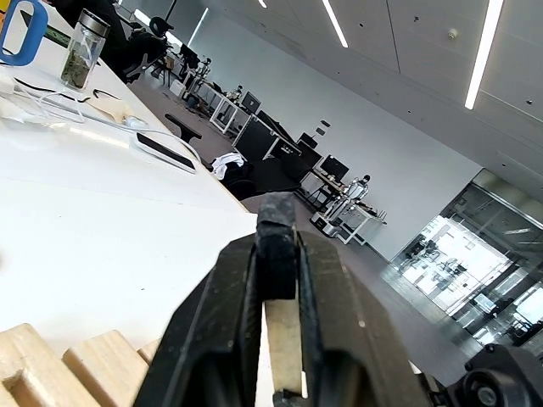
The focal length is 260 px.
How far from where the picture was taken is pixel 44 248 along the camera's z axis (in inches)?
10.38

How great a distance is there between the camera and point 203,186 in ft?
2.218

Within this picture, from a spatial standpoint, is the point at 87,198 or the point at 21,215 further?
the point at 87,198

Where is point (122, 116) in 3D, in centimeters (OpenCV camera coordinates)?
(-41.5, -28.4, 69.3)

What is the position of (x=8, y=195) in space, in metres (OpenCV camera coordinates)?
(-0.304, -0.030, 0.288)

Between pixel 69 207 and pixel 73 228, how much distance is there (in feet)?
0.139

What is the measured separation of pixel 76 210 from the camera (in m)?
0.334

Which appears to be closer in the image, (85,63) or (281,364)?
(281,364)

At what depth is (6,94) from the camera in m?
0.438

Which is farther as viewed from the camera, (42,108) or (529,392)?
(42,108)

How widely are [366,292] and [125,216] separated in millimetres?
409

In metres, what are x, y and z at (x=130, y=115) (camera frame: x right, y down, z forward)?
(-0.405, -0.293, 0.711)

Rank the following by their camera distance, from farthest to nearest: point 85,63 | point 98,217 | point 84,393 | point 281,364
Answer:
1. point 85,63
2. point 98,217
3. point 84,393
4. point 281,364

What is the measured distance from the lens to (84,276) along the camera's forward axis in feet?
0.874

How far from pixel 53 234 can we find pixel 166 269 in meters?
0.127

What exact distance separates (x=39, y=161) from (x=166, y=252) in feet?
0.722

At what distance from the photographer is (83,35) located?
0.613 metres

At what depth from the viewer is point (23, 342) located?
0.171 meters

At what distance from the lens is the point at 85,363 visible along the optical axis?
19.0 centimetres

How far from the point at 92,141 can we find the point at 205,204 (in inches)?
9.72

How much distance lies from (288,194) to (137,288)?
0.880 feet

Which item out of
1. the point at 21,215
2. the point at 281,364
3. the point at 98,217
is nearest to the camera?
the point at 281,364

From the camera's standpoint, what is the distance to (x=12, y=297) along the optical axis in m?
0.210
